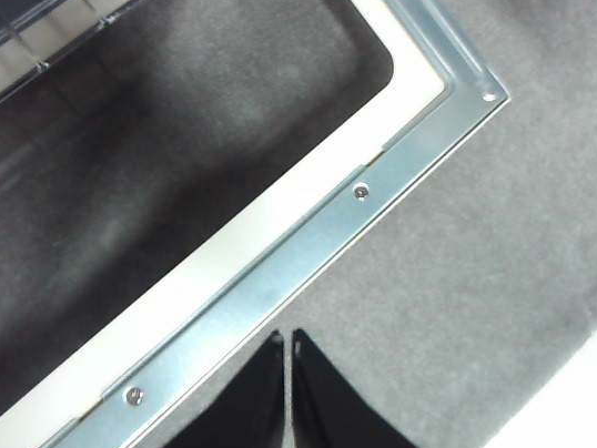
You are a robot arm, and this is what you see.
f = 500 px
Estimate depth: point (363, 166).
approx. 21.9 cm
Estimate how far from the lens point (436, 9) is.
approx. 22.9 cm
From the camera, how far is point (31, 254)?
approx. 22.2 cm
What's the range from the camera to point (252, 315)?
approx. 20.2 cm
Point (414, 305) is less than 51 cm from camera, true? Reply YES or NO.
YES
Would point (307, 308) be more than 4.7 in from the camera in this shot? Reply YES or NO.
YES
